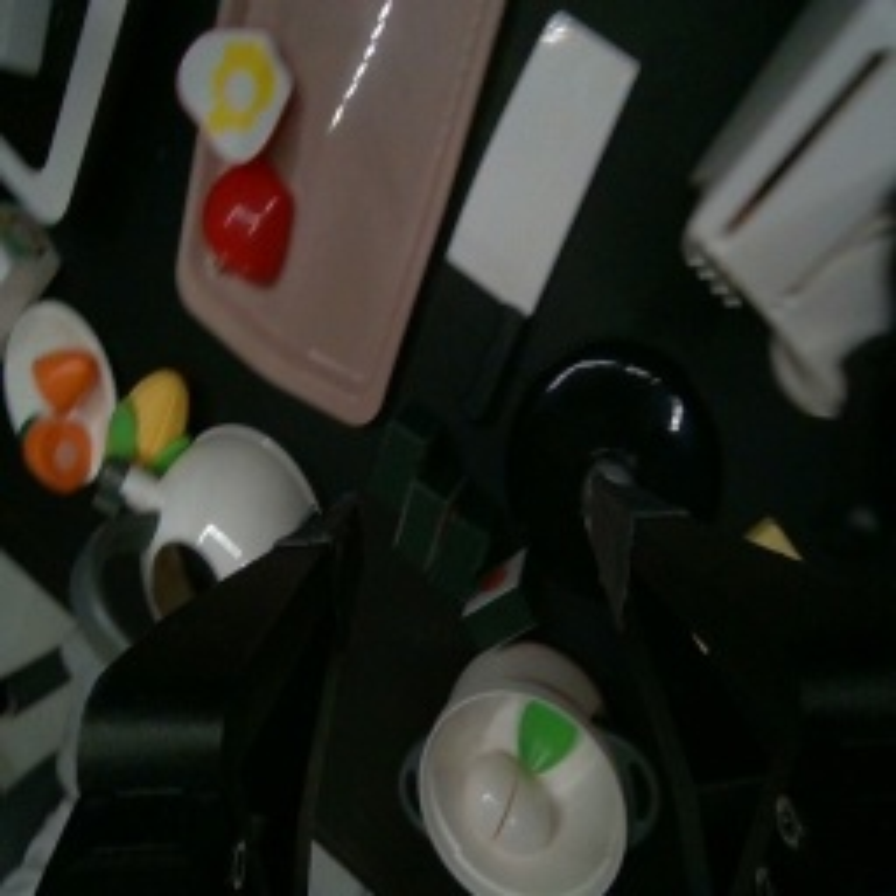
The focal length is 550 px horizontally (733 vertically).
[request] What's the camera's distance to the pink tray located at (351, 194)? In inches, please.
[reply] About 12.6 in.
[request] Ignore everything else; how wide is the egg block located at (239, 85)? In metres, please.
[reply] About 0.055 m.
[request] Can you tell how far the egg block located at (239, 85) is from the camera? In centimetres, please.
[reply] About 29.8 cm.
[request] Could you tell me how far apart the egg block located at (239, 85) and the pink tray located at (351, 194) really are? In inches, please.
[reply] About 2.8 in.
